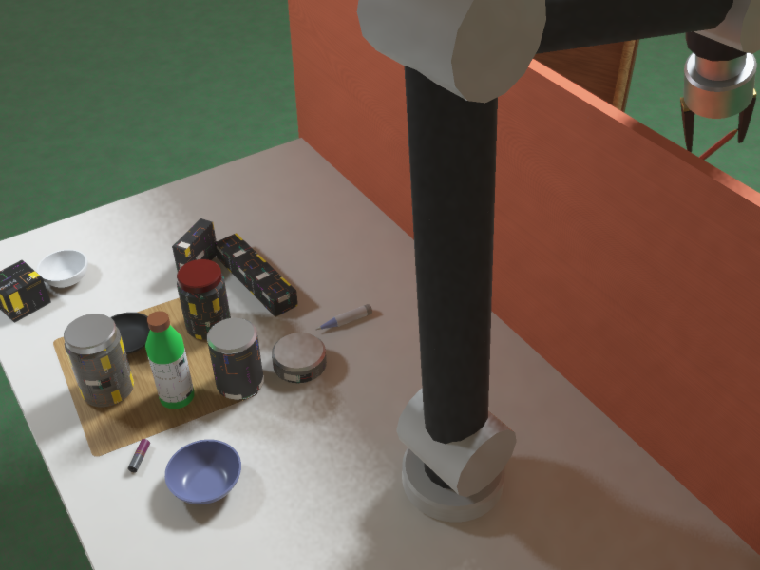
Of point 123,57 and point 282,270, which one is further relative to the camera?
point 123,57

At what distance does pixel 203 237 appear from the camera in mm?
1533

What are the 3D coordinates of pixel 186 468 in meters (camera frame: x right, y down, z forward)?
(-0.273, 0.259, 1.226)

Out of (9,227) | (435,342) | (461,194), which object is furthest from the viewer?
(9,227)

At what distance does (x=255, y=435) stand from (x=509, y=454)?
378 millimetres

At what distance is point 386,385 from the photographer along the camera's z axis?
53.23 inches

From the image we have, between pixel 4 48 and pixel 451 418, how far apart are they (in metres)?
3.620

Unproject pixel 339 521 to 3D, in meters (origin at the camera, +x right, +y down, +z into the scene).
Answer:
(-0.054, 0.318, 1.171)

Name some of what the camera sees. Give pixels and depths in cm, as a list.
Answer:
- bowl (203, 471): 122.8 cm
- battery (139, 455): 123.8 cm

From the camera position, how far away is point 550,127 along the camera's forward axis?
3.815 feet

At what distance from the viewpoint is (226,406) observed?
1.322 metres

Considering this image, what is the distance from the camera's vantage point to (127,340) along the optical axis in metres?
1.423

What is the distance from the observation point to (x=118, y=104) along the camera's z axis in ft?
11.704

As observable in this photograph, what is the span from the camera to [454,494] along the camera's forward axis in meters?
1.160

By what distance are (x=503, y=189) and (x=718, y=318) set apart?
1.301ft

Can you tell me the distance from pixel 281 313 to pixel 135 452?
350mm

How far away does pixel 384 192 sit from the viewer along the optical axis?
64.96 inches

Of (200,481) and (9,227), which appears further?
(9,227)
